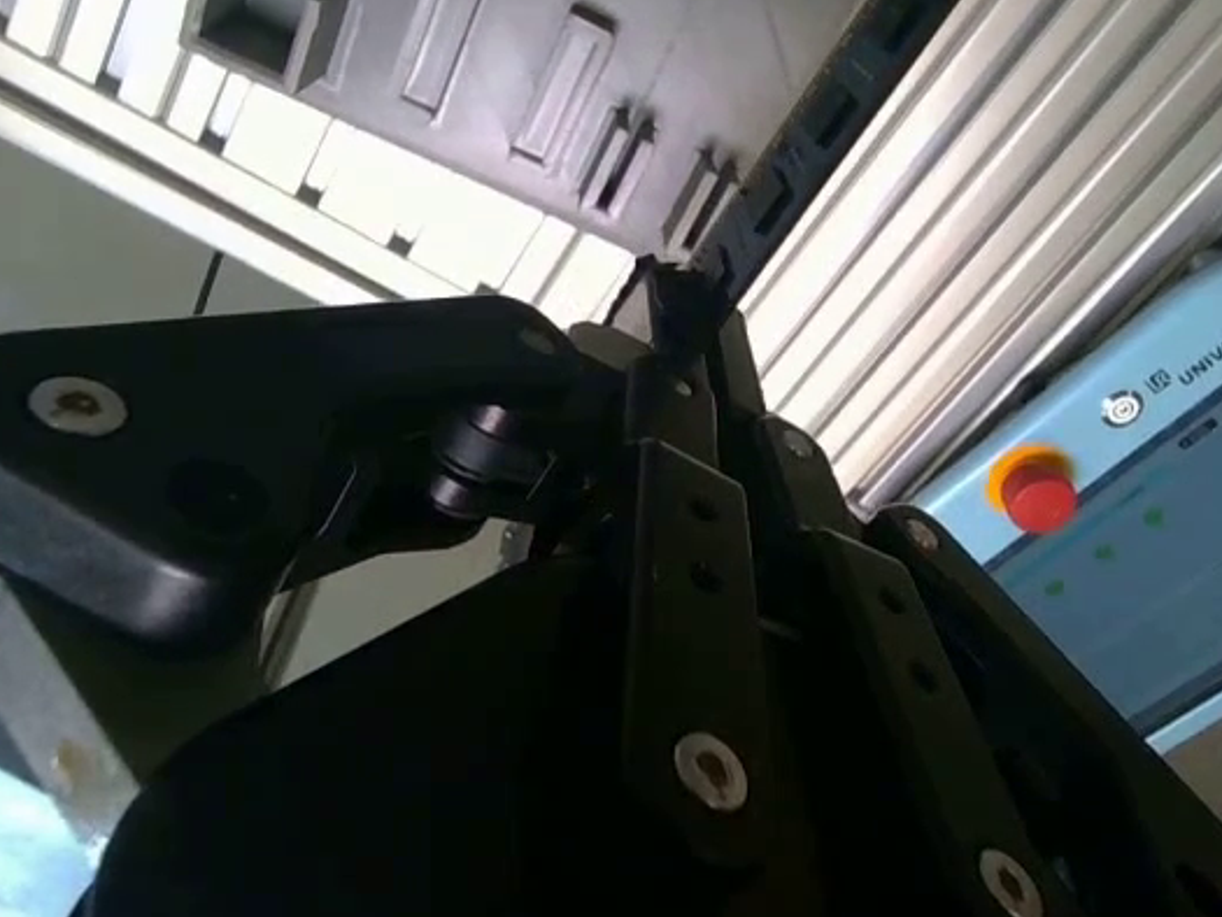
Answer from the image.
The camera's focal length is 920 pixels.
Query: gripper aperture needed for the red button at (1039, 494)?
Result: About 3 centimeters
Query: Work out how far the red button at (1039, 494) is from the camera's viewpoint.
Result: About 38 centimeters
